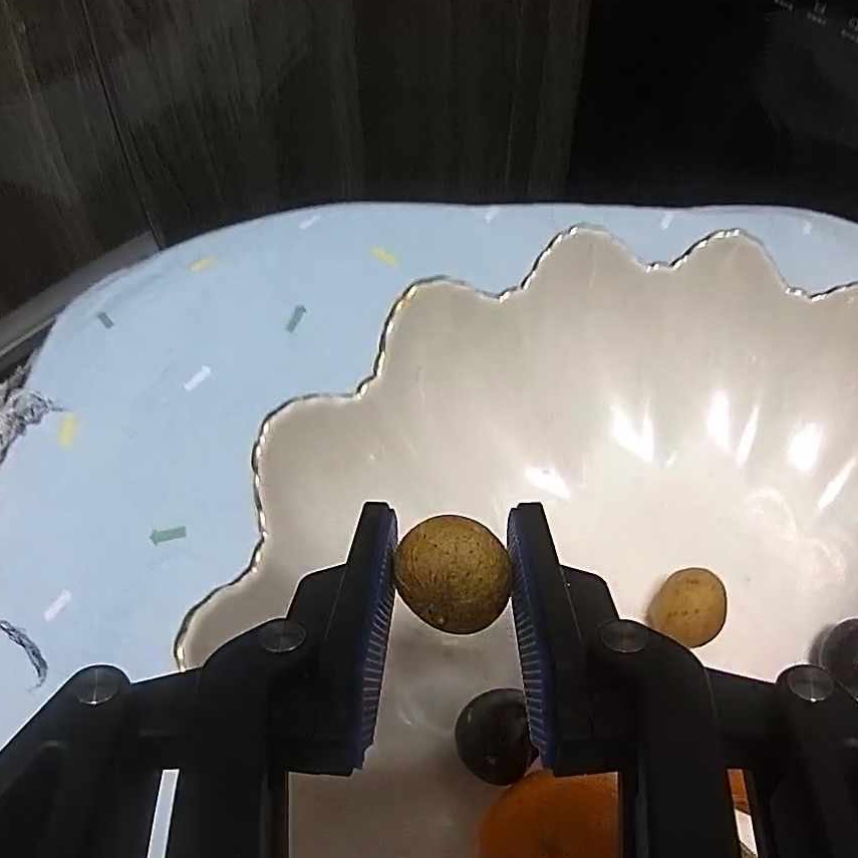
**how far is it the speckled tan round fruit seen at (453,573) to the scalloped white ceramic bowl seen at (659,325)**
146mm

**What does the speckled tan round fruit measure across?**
23mm

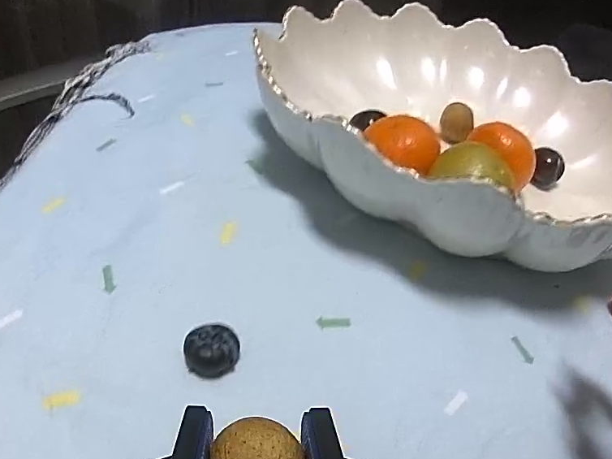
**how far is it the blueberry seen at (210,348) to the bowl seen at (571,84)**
353mm

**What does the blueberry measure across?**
21mm

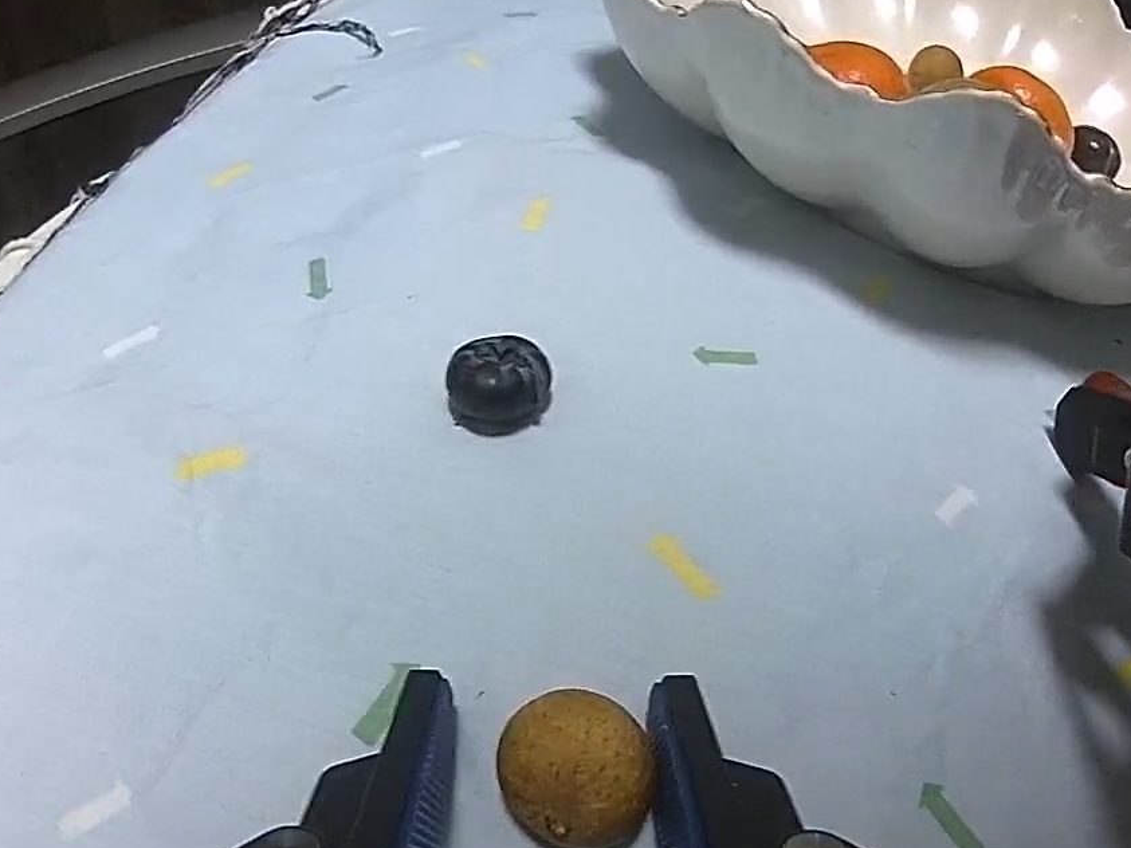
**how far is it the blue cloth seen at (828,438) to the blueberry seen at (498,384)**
72mm

